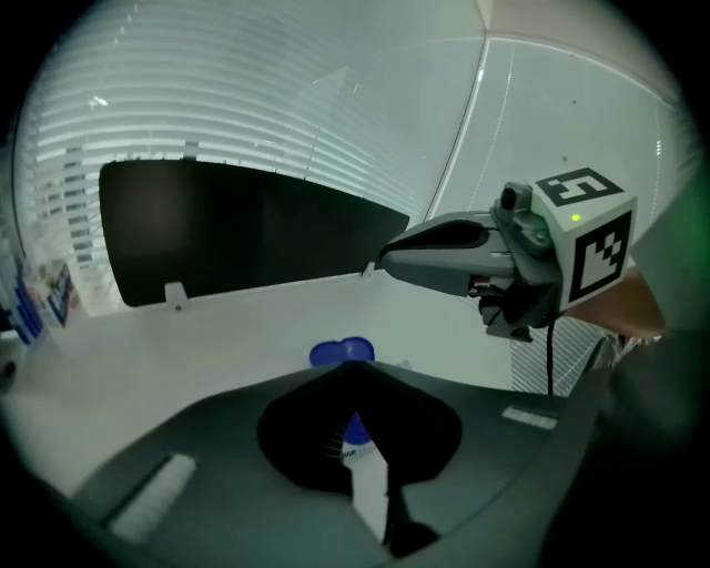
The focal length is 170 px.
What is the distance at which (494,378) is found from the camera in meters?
0.335

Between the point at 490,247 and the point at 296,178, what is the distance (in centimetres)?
31.8

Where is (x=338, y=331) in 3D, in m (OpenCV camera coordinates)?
(-0.032, 0.103, 0.338)

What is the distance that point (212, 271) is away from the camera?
0.253m

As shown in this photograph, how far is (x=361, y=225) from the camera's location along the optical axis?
1.534ft

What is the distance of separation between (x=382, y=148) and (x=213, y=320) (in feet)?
1.825

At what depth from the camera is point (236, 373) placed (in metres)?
0.191

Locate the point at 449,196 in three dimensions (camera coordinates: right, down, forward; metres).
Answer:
(0.447, -0.399, 0.675)

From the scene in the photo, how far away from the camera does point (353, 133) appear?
12.11 inches

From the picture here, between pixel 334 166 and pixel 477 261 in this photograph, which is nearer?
pixel 477 261

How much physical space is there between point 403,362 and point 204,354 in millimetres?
347

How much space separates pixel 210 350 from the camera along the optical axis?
199 millimetres

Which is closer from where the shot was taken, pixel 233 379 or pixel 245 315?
pixel 233 379

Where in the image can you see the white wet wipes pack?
(368, 487)

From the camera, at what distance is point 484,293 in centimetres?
9.9

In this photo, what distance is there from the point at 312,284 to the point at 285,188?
257mm

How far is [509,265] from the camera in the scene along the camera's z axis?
83 mm

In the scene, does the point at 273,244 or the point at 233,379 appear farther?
the point at 273,244
